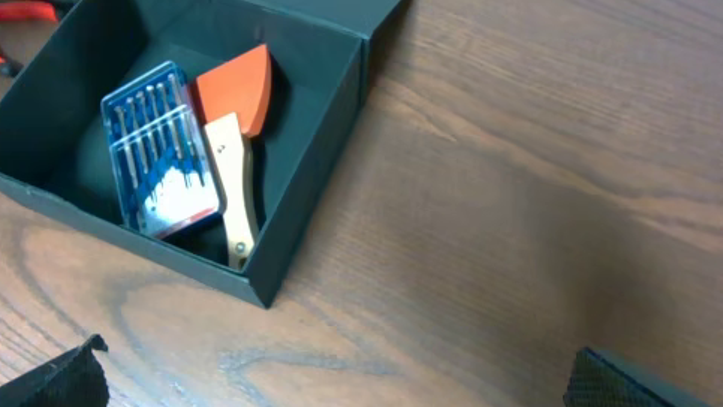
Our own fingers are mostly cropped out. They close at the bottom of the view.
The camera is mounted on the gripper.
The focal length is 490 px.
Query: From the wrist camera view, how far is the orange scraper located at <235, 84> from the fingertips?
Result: around 30.9 cm
